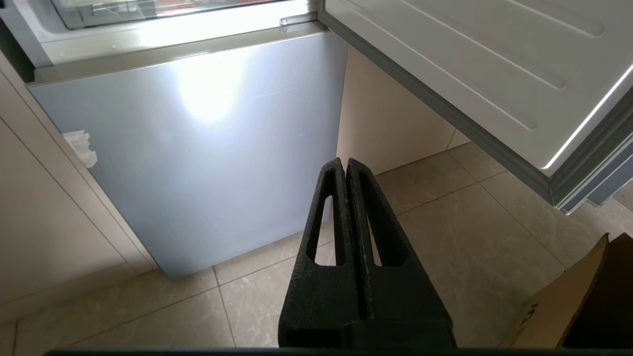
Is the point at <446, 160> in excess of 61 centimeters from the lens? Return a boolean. True
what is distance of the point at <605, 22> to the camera It's roughly 27.9 centimeters from the lens.
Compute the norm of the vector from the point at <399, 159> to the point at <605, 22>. Around 106.3 centimeters, point to point.
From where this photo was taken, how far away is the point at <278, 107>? 77.0 centimeters.
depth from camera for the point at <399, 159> It's roughly 133.8 centimeters from the lens.
